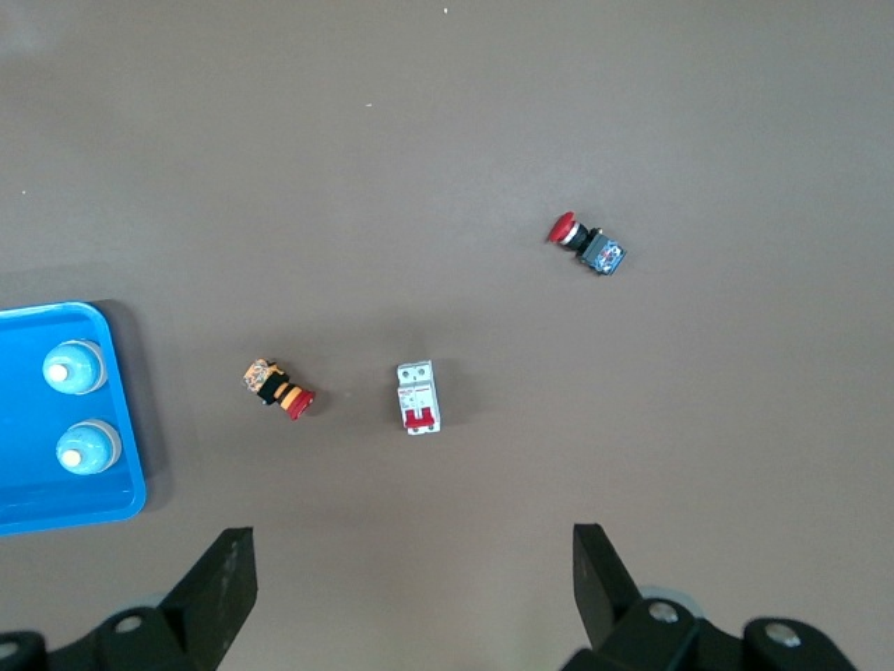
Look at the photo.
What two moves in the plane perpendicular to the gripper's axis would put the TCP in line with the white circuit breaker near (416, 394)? Left 2.0 cm, down 4.8 cm.
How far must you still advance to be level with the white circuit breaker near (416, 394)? 40.8 cm.
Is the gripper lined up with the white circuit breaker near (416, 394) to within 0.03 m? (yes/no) No.
